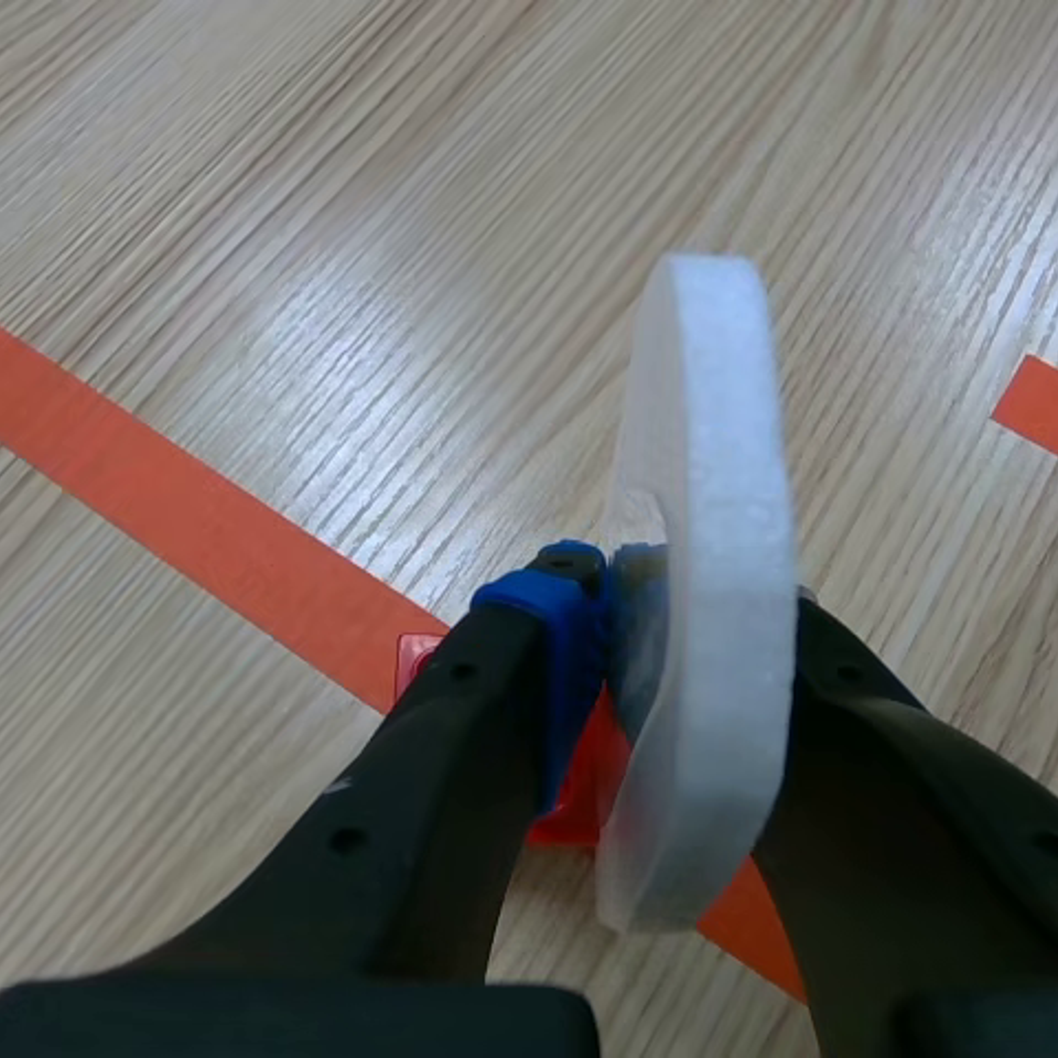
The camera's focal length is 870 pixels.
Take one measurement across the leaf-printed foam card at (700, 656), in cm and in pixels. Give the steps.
Actual size: about 8.9 cm
Endpoints: (689, 926), (718, 257)
Size in the image = sqrt((718 - 689)^2 + (926 - 257)^2) = 670 px
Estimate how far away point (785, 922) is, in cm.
12.9
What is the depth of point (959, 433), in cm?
17.0
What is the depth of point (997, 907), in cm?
7.9
